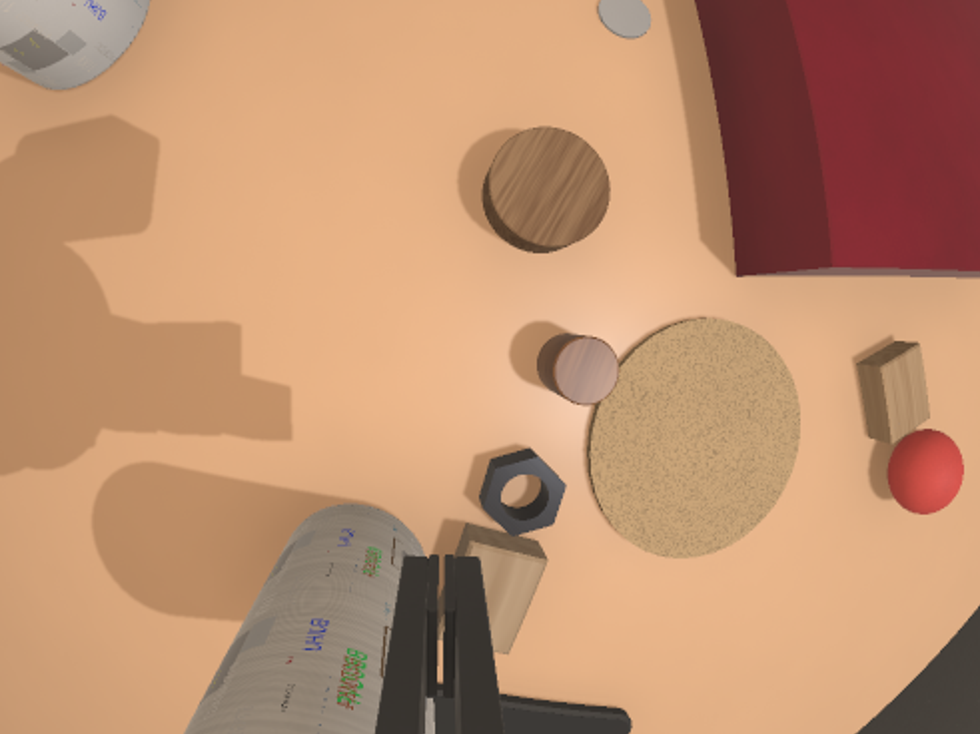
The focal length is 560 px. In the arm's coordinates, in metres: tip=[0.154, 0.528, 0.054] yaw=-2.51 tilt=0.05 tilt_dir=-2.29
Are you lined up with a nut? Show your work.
Nut: pixel (529, 511)
Spot straight below the gripper: (429, 450)
Gap right in the image ≈ 0.036 m
Gap up in the image ≈ -0.020 m
Image right, in the arm's axes = (cos(yaw), sin(yaw)) = (cos(-2.51), sin(-2.51)) = (-0.807, -0.590)
Image up, in the arm's axes = (-sin(yaw), cos(yaw)) = (0.590, -0.807)
Move = gap right × image right + gap up × image up = 0.036 × (-0.807, -0.590) + (-0.020) × (0.590, -0.807) = (-0.041, -0.005) m
Goal = tip + move = (0.154, 0.528) + (-0.041, -0.005) = (0.113, 0.523) m
Length of the move = √((-0.041)² + (-0.005)²) = 0.041 m
Lined up (within 0.02 m)? 0.041 ≥ 0.02, so no
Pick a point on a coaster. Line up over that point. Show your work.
Coaster: pixel (695, 437)
Spot straight below the gripper: (429, 450)
Gap right in the image ≈ 0.100 m
Gap up in the image ≈ 0.005 m
Image right, in the arm's axes = (cos(yaw), sin(yaw)) = (cos(-2.51), sin(-2.51)) = (-0.807, -0.590)
Image up, in the arm's axes = (-sin(yaw), cos(yaw)) = (0.590, -0.807)
Move = gap right × image right + gap up × image up = 0.100 × (-0.807, -0.590) + 0.005 × (0.590, -0.807) = (-0.078, -0.063) m
Goal = tip + move = (0.154, 0.528) + (-0.078, -0.063) = (0.076, 0.465) m
Length of the move = √((-0.078)² + (-0.063)²) = 0.100 m
Lined up to begin with (within 0.02 m)? 0.100 ≥ 0.02, so no
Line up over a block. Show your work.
Block: pixel (501, 579)
Spot straight below the gripper: (429, 450)
Gap right in the image ≈ 0.025 m
Gap up in the image ≈ -0.041 m
Image right, in the arm's axes = (cos(yaw), sin(yaw)) = (cos(-2.51), sin(-2.51)) = (-0.807, -0.590)
Image up, in the arm's axes = (-sin(yaw), cos(yaw)) = (0.590, -0.807)
Move = gap right × image right + gap up × image up = 0.025 × (-0.807, -0.590) + (-0.041) × (0.590, -0.807) = (-0.044, 0.018) m
Goal = tip + move = (0.154, 0.528) + (-0.044, 0.018) = (0.110, 0.546) m
Length of the move = √((-0.044)² + 0.018²) = 0.048 m
Lined up to begin with (within 0.02 m)? 0.048 ≥ 0.02, so no
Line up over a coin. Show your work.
Coin: pixel (623, 14)
Spot straight below the gripper: (429, 450)
Gap right in the image ≈ 0.073 m
Gap up in the image ≈ 0.169 m
Image right, in the arm's axes = (cos(yaw), sin(yaw)) = (cos(-2.51), sin(-2.51)) = (-0.807, -0.590)
Image up, in the arm's axes = (-sin(yaw), cos(yaw)) = (0.590, -0.807)
Move = gap right × image right + gap up × image up = 0.073 × (-0.807, -0.590) + 0.169 × (0.590, -0.807) = (0.041, -0.179) m
Goal = tip + move = (0.154, 0.528) + (0.041, -0.179) = (0.195, 0.349) m
Length of the move = √(0.041² + (-0.179)²) = 0.184 m
Lined up to begin with (within 0.02 m)? 0.184 ≥ 0.02, so no
